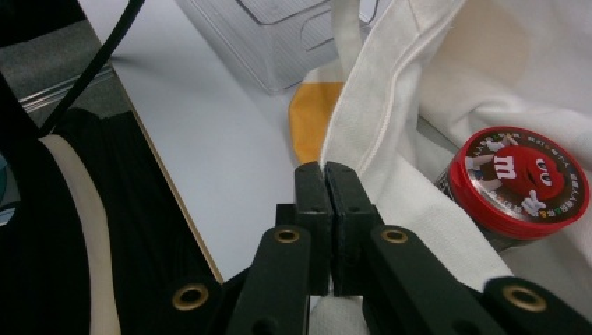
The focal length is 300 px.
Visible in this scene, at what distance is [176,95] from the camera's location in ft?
0.99

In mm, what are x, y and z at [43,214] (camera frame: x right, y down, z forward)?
(-245, 46, 293)

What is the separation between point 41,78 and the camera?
4.087 feet

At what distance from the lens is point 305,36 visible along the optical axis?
10.29 inches

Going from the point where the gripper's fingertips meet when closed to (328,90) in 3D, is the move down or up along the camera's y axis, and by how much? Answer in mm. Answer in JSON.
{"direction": "up", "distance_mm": 72}

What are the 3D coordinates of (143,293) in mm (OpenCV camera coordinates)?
(-140, 117, 277)

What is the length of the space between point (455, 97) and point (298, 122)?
0.13 m

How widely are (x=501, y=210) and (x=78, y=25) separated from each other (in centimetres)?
183.0

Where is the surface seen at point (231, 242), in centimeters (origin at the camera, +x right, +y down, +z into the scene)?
(-4.8, 5.6, 22.5)

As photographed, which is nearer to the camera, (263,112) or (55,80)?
(263,112)

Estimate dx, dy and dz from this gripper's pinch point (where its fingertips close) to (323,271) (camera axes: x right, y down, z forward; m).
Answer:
(-0.001, 0.022, -0.031)

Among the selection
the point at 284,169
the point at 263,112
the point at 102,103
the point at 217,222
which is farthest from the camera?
the point at 102,103

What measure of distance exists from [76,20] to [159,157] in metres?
1.52

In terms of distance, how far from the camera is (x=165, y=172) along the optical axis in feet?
0.85

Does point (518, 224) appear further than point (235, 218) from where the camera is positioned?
No

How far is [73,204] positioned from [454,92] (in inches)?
14.79

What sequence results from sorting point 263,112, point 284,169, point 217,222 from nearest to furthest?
point 217,222
point 284,169
point 263,112

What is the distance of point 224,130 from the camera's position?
27.7 centimetres

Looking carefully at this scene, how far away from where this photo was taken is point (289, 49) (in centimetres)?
26.4

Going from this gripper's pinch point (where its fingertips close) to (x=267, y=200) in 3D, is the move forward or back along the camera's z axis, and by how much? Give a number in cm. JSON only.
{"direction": "forward", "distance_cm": 12.8}

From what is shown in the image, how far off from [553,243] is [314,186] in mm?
219

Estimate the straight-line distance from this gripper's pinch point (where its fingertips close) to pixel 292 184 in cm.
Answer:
13.5

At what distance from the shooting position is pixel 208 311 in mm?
52

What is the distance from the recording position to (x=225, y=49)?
0.33 meters

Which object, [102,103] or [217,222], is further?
[102,103]

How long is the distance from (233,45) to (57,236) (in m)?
0.26

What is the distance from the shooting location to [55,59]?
130.5 centimetres
